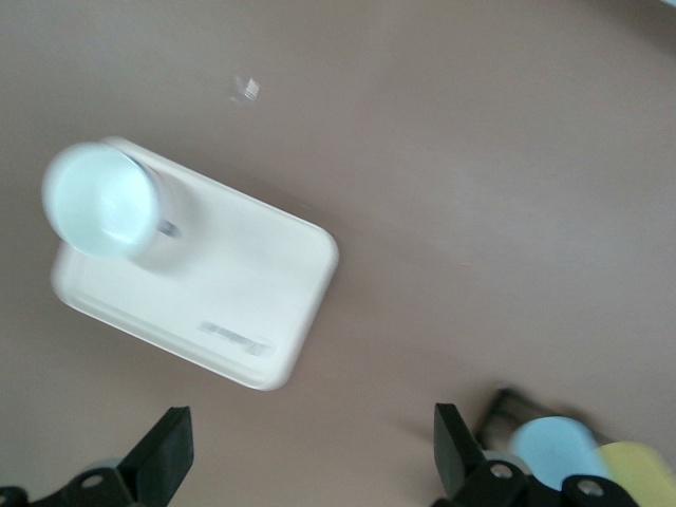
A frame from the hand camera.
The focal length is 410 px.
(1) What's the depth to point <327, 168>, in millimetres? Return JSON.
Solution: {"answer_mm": 469}
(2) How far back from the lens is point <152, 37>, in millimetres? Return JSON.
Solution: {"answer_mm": 459}
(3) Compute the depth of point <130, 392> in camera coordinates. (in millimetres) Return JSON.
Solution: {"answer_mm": 531}
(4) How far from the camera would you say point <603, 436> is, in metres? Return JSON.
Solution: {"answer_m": 0.498}
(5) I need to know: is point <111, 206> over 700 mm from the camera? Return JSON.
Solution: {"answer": false}
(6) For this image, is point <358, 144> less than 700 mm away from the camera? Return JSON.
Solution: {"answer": true}
